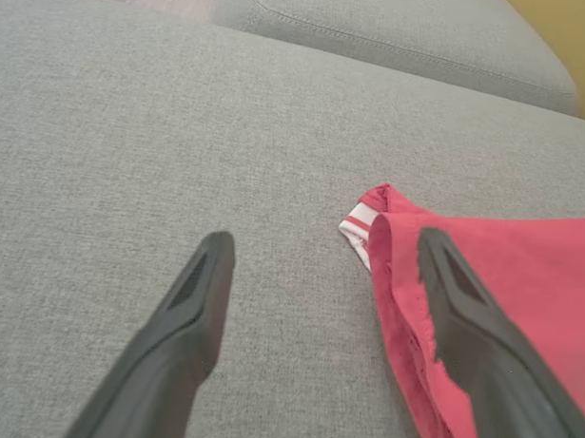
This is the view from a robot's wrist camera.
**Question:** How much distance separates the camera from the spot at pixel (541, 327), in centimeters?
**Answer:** It's about 20.1 cm away.

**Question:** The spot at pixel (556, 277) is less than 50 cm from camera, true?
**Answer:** Yes.

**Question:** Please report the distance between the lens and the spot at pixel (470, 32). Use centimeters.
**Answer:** Maybe 66.0 cm.

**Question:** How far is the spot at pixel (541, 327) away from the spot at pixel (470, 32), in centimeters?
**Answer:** My estimate is 58.3 cm.

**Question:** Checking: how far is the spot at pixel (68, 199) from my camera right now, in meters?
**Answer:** Approximately 0.232 m.

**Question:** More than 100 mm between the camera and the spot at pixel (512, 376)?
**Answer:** No.

